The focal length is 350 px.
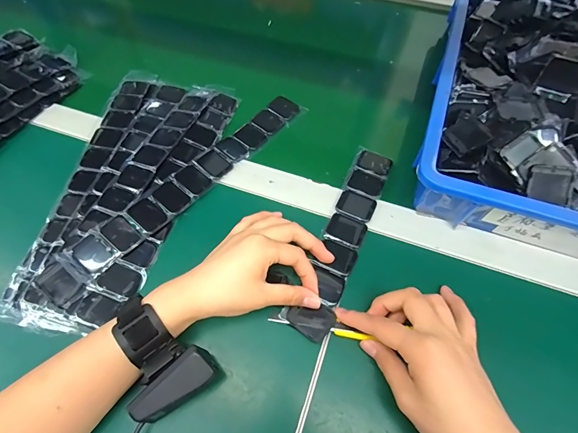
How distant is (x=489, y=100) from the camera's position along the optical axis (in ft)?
1.21

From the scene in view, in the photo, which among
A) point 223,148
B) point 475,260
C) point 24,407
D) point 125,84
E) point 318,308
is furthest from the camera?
point 125,84

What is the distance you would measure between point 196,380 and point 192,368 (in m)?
0.01

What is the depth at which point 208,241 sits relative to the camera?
1.258ft

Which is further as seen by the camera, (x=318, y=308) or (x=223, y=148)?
(x=223, y=148)

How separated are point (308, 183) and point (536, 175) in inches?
8.44

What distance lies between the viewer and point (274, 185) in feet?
1.33

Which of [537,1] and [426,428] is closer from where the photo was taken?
[426,428]

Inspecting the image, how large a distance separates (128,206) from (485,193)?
35.1 centimetres

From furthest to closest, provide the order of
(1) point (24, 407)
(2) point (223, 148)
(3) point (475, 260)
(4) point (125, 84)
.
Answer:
(4) point (125, 84) → (2) point (223, 148) → (3) point (475, 260) → (1) point (24, 407)

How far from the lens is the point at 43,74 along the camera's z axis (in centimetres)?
46.2

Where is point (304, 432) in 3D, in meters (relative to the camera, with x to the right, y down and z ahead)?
(0.012, 0.179, 0.287)

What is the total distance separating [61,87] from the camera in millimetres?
466

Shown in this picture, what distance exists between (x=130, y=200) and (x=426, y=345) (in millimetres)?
312

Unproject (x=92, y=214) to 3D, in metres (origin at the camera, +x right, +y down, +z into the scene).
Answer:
(-0.214, -0.002, 0.360)

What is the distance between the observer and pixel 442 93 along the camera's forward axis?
1.255ft

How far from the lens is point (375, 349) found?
304 millimetres

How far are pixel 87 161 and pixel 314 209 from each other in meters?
0.28

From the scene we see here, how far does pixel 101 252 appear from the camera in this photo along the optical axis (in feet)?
1.10

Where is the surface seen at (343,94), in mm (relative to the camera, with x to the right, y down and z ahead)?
(98, -226, 647)

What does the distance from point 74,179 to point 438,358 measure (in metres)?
0.41

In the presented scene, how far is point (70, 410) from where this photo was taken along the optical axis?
0.24 m
